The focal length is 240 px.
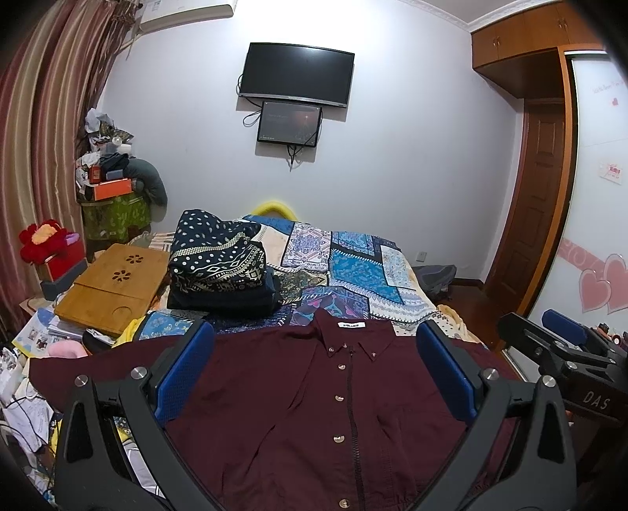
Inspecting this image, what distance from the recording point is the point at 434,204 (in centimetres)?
179.7

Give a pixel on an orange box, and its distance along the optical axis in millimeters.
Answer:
[112,189], 1058 millimeters

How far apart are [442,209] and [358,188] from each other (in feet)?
2.520

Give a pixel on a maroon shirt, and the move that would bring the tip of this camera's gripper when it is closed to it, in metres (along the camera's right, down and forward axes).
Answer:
[322,417], offset (0.010, 0.186, 0.142)

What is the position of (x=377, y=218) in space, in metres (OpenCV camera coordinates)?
(0.489, -0.275, 1.817)

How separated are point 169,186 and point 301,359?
1.744 meters

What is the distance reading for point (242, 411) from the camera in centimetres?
27.1

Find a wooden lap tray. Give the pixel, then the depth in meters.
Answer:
(114, 283), 0.604 meters

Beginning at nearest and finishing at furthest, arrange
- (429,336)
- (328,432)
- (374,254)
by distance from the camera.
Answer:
(429,336), (328,432), (374,254)

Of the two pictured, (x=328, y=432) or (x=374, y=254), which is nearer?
(x=328, y=432)

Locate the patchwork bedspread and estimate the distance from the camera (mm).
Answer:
[353, 271], 878 mm

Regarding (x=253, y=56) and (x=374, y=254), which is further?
(x=253, y=56)

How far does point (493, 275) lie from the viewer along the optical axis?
1.951 m

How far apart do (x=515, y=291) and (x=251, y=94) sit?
2670 millimetres

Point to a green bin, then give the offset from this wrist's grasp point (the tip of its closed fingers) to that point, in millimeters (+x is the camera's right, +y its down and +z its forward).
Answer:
(114, 216), offset (-1301, -276, 1016)

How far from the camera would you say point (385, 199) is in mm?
1759

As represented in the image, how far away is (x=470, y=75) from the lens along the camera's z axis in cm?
133.4

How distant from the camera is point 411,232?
1.881 metres

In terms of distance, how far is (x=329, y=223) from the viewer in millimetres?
1805

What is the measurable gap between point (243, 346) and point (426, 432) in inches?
13.87

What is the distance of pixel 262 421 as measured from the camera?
0.256 metres

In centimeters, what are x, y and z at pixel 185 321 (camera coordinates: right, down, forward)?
(-28.2, 14.7, 45.6)
